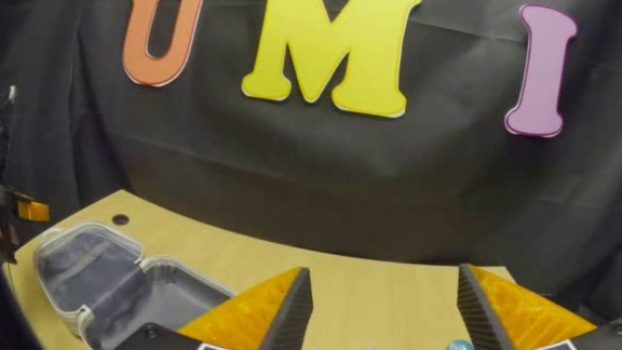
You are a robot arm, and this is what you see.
Q1. How far from the camera would you say the open suitcase near (126, 285) is, in cm? Tell me briefly.
A1. From the lens, the open suitcase near (126, 285) is about 50 cm away.

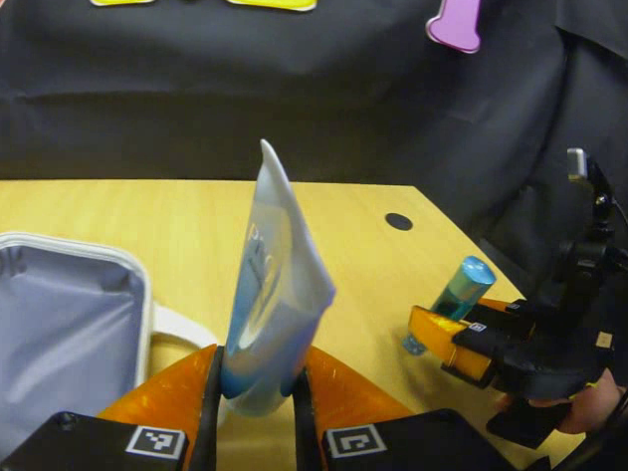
Q2. How far from the camera would you say pixel (151, 128) is, in cm? Tell me briefly.
A2. From the lens, pixel (151, 128) is about 41 cm away.

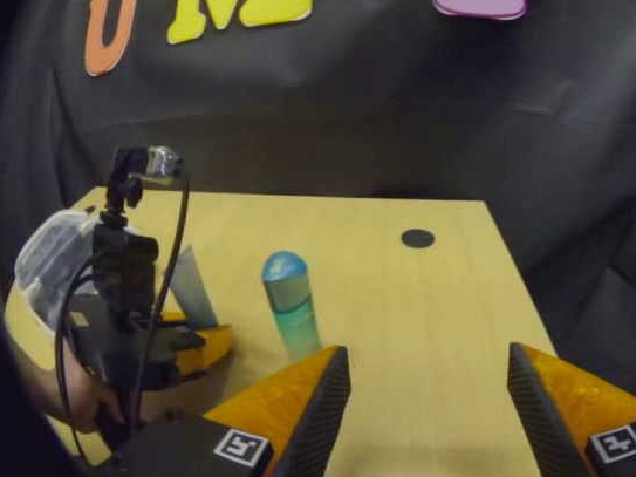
Q3. How far from the camera would you say pixel (199, 171) is, in cm? Tell me briefly.
A3. From the lens, pixel (199, 171) is about 84 cm away.

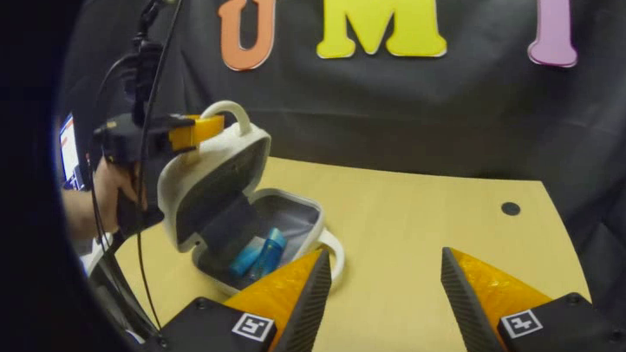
Q4. How far from the camera would you say the wooden table near (419, 240) is, in cm? Tell me briefly.
A4. From the lens, the wooden table near (419, 240) is about 57 cm away.

